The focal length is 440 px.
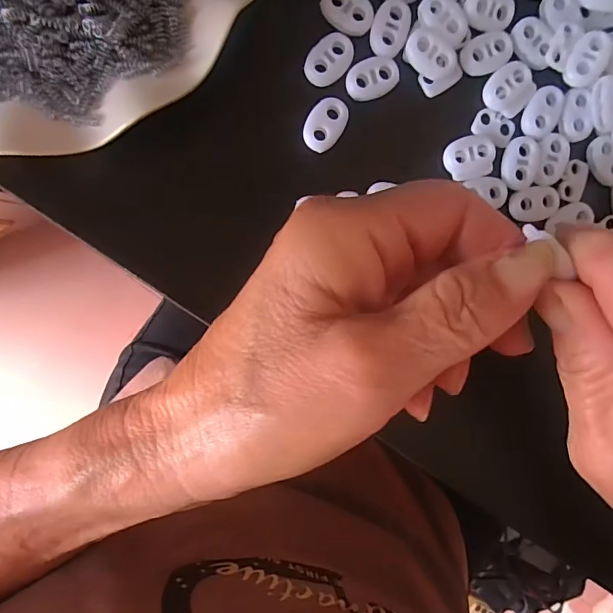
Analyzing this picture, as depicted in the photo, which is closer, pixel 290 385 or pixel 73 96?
pixel 290 385

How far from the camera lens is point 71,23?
148 millimetres

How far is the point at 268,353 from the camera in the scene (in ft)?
0.36

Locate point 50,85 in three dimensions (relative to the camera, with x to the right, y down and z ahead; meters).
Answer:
(-0.091, -0.079, 0.157)

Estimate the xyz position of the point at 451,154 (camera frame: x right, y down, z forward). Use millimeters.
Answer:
(63, -66, 192)

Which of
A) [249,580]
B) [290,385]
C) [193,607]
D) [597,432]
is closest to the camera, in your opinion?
[290,385]

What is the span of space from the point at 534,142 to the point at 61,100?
0.629ft

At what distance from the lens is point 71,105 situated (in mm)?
161

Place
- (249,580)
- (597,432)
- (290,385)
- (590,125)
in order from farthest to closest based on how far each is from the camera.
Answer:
(590,125)
(249,580)
(597,432)
(290,385)

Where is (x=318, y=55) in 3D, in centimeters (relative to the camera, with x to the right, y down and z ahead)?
(0.5, -10.3, 18.1)

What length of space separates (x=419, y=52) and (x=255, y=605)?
8.89 inches

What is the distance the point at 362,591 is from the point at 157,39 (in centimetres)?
24.6

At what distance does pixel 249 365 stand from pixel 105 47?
12.6 cm

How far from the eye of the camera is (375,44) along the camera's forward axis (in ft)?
0.61

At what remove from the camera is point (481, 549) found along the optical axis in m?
0.64

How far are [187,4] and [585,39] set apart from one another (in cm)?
16.3

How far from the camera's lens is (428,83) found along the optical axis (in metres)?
0.19

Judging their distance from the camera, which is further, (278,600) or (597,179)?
(597,179)

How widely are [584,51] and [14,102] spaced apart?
8.93 inches

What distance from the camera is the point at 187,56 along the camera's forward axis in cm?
16.5

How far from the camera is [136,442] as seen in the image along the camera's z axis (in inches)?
4.80

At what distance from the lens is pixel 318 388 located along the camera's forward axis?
0.336 feet

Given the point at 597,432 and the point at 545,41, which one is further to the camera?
the point at 545,41
